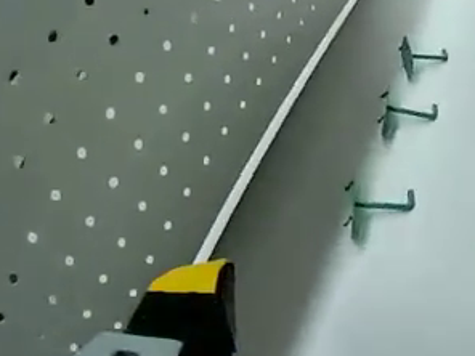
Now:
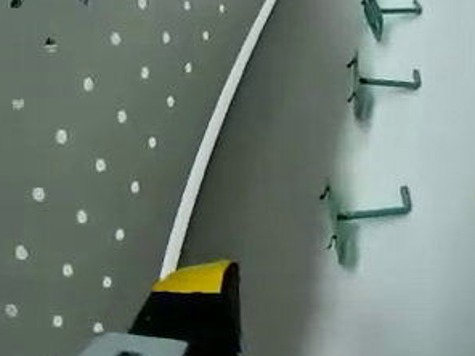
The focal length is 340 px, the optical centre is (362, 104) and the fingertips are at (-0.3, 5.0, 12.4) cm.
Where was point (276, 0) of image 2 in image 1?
[327, 48]
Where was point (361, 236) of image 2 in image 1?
[373, 223]
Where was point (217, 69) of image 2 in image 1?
[263, 109]
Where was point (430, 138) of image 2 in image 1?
[439, 156]
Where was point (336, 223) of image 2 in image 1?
[354, 208]
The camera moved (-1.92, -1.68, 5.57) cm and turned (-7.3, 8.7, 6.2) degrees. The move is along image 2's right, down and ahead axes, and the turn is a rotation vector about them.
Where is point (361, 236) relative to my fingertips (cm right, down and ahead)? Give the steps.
Same point in image 1: (373, 223)
Lens distortion: small
With the camera's turn undone = (373, 223) rotated by (7.3, -8.7, -6.2) degrees = (332, 178)
Parallax in y = 178 - 236 = -58 px
Pixels from centre = 178 - 104 = 74 px
Depth = (focal length * move down - pixels from centre * move ahead) / parallax = (340 * (-1.68) - 74 * 5.57) / (-58) = (-571.2 - 412.18) / (-58) = -983.38 / (-58) = 17.0 cm
Right of the camera ~ 0.0 cm
Down from the camera ~ 6.9 cm
Offset = (right, down, depth) - fingertips = (0.0, 6.9, 17.0) - (-0.3, 5.0, 12.4) = (0.3, 1.9, 4.6) cm
Between the fingers? no
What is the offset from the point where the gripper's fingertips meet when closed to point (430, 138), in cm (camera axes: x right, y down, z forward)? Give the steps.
Same point in image 1: (439, 156)
Lens distortion: small
With the camera's turn undone = (439, 156) rotated by (7.3, -8.7, -6.2) degrees = (388, 106)
Parallax in x = 388 - 430 = -42 px
Pixels from centre = 388 - 362 = 26 px
Depth = (focal length * move right - pixels from centre * move ahead) / parallax = (340 * (-1.92) - 26 * 5.57) / (-42) = (-652.8 - 144.82) / (-42) = -797.62 / (-42) = 19.0 cm
Right of the camera = (x - centre x) * depth / focal length = (430 - 362) * 19.0 / 340 = 3.8 cm
Down from the camera = (y - centre y) * depth / focal length = (138 - 104) * 19.0 / 340 = 1.9 cm
Offset = (right, down, depth) - fingertips = (3.8, 1.9, 19.0) - (-0.3, 5.0, 12.4) = (4.1, -3.1, 6.6) cm
Between the fingers? no
